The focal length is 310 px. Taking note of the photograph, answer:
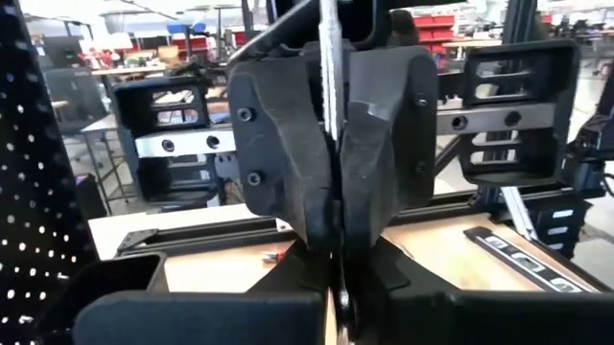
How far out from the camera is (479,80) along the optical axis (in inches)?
5.08

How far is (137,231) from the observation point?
624 millimetres

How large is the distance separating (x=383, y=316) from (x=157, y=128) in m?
0.124

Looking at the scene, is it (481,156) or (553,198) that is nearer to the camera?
(481,156)

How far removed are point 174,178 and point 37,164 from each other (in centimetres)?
22.0

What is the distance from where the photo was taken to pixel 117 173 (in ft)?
9.695

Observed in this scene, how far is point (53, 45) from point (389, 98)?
4.835 m

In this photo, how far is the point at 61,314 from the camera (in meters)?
0.260

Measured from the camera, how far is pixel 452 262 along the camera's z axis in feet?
1.692

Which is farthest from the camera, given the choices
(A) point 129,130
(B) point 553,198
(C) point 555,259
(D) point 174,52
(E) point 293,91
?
(D) point 174,52

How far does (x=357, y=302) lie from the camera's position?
0.257 ft

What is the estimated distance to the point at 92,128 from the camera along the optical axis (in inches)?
87.07

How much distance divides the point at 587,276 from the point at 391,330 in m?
0.588

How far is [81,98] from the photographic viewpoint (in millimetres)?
3507

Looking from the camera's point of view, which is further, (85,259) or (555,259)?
(555,259)

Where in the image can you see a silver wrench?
(329, 57)

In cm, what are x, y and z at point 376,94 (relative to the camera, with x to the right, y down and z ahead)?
(2.2, -2.6, 10.2)

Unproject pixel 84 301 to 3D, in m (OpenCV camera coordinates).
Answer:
(-0.211, 0.119, 0.289)
